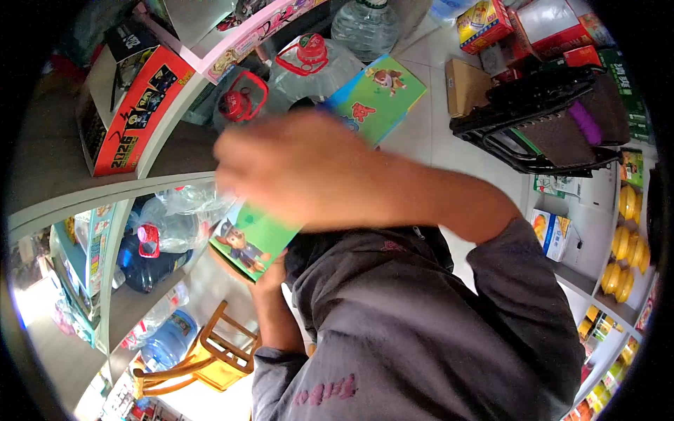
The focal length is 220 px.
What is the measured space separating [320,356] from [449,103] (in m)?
1.109

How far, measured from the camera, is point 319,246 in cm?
44.2

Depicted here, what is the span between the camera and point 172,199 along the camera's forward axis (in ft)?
1.606

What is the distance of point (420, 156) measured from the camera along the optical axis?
3.314ft

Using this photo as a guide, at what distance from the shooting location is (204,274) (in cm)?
100.6

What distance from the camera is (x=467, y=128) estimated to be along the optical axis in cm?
78.7

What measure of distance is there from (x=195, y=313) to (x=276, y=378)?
1.140 metres

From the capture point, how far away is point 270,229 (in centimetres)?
20.9

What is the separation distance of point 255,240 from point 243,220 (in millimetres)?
24

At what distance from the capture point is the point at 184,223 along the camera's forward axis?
64.2 centimetres

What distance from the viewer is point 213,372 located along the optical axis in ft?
2.454

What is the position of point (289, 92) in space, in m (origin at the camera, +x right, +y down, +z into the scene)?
(-0.127, -0.338, 0.501)

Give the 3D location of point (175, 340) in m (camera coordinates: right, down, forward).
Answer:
(-0.963, 0.741, 0.862)

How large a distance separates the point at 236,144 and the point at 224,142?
0.041 ft

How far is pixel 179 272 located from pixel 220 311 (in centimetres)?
29.3

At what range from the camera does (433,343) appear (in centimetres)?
19.2

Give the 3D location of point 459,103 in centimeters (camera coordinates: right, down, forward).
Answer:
(57.0, -52.8, 77.1)
